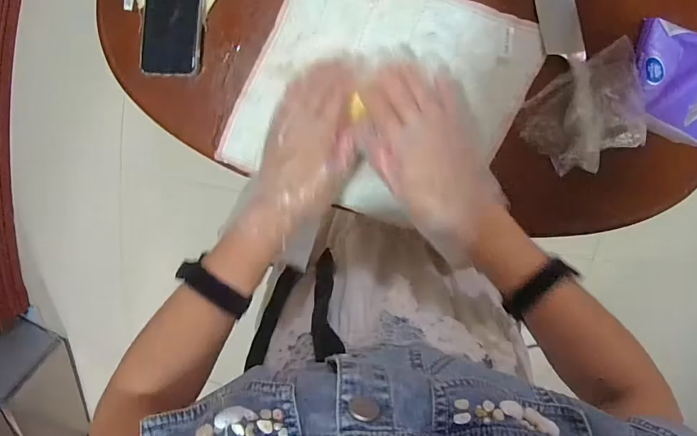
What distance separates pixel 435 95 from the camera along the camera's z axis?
1.244 feet

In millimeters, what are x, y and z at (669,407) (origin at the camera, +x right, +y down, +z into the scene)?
(242, 158, 249)

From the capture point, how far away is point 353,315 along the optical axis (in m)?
0.419

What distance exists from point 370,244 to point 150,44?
365 millimetres

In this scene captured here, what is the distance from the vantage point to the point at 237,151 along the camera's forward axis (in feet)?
1.529

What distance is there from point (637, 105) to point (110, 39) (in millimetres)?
601

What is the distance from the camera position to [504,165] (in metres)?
0.436

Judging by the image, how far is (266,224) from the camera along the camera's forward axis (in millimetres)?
374

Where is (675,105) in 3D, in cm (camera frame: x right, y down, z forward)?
(32.8, -11.0, 33.7)

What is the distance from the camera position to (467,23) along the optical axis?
1.307ft

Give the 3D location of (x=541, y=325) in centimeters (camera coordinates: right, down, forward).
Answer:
(16.0, 9.4, 33.5)

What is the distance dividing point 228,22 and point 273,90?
0.305 ft

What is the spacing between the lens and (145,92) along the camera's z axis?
17.99 inches

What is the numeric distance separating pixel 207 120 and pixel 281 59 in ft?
0.349

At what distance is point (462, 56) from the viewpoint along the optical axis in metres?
0.407

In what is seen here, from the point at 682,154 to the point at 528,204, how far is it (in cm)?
21.8

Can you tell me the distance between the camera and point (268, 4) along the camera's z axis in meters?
0.409
